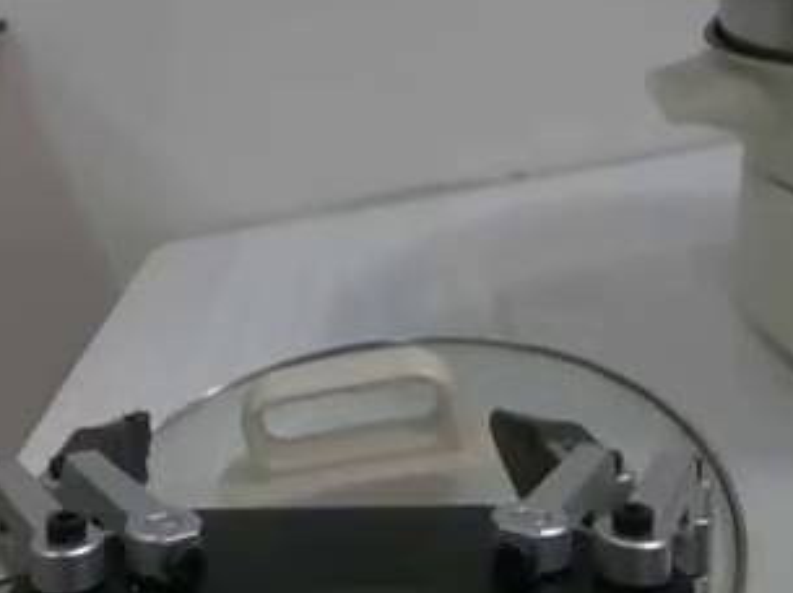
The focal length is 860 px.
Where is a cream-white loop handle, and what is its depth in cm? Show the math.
Position in the image: (383, 370)
Endpoints: (341, 357), (355, 460)
Apparent size = √((355 - 341)² + (460 - 357)²) = 104 px
Actual size ≈ 4.3 cm
Depth = focal length · actual size / apparent size = 860 · 4.3 / 104 = 35.6 cm
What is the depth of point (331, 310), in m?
0.558
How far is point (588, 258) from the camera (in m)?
0.549
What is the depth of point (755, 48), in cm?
35.6
